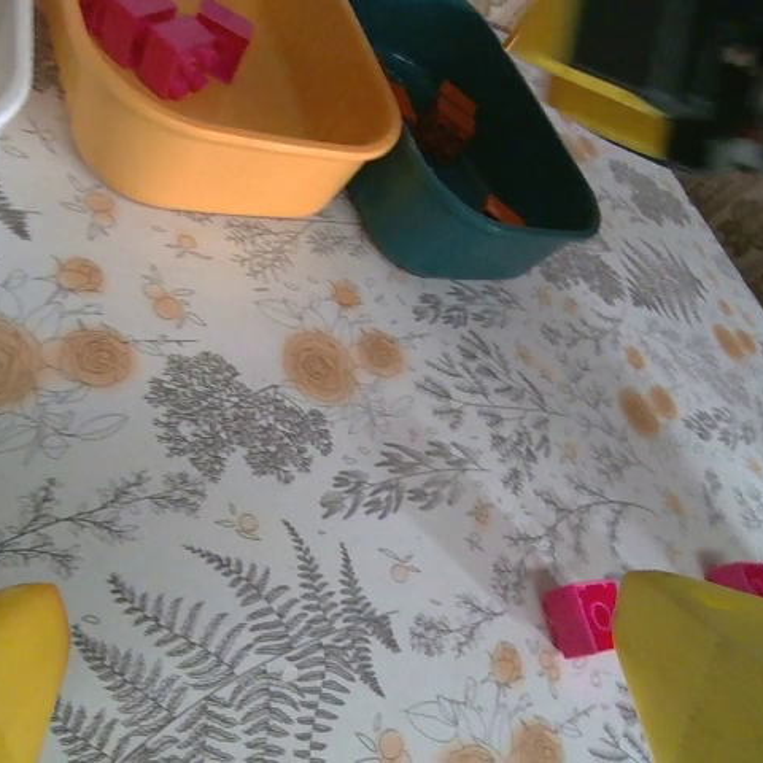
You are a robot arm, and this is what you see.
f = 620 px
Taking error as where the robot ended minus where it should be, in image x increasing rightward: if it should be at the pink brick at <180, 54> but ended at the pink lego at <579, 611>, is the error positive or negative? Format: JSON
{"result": "positive"}
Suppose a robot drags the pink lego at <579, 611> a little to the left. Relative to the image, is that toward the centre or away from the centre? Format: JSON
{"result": "toward the centre"}
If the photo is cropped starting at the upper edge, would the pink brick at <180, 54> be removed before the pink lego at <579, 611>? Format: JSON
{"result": "yes"}
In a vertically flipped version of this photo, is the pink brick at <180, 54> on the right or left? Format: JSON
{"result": "left"}
